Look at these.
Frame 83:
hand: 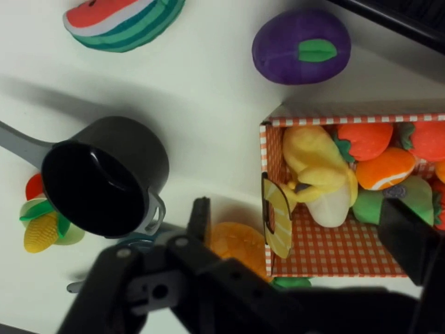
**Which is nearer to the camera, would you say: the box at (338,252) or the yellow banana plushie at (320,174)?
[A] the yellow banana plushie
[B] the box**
A

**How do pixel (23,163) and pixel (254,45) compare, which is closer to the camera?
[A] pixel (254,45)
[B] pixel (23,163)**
A

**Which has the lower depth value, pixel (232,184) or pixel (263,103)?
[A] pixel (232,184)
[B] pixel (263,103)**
B

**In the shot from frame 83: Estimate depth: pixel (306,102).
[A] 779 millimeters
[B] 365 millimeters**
B

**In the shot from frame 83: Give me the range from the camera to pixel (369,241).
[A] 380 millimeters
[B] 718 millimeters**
A

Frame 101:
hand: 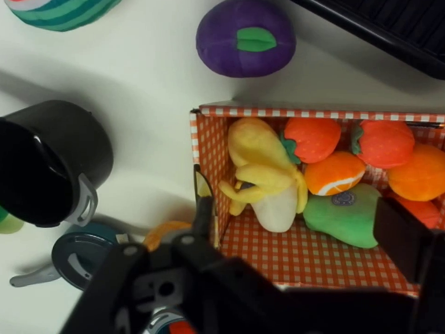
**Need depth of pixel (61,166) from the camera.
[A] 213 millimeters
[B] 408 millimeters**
B

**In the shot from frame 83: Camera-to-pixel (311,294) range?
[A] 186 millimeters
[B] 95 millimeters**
B

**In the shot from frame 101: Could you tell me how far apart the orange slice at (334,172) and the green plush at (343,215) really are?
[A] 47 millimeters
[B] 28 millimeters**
A

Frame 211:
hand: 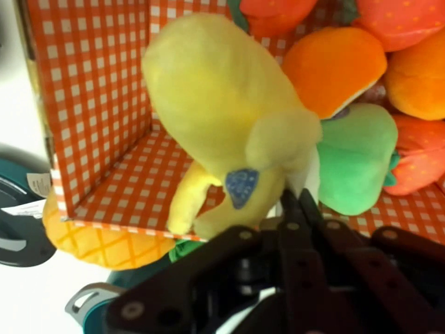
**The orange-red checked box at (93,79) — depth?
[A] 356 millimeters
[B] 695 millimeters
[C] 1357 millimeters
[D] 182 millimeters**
D

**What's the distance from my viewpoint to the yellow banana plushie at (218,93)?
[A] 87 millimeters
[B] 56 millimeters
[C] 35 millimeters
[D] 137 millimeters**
D

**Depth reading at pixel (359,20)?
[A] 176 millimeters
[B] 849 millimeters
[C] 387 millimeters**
A

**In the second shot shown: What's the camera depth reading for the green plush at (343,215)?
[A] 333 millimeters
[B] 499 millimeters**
A

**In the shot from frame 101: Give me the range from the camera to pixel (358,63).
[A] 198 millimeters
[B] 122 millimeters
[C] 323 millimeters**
C

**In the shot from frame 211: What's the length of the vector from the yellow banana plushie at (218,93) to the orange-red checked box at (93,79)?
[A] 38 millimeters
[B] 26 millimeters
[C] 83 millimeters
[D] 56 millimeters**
C

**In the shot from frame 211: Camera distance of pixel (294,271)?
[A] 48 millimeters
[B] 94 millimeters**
B

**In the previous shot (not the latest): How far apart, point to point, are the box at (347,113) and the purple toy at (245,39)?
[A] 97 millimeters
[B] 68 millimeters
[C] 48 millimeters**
A

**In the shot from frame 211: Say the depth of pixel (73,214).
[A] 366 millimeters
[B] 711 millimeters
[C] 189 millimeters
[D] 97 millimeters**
C

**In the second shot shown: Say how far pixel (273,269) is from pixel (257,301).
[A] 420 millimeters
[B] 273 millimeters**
B

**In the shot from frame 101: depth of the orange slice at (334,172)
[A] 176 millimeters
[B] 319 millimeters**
B

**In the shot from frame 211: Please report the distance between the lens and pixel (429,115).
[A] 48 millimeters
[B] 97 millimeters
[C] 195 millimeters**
C

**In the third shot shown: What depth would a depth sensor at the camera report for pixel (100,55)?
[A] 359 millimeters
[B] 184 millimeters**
B

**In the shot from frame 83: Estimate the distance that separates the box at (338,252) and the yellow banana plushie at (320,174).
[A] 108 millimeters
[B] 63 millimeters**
A

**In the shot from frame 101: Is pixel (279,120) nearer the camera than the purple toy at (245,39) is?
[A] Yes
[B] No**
B

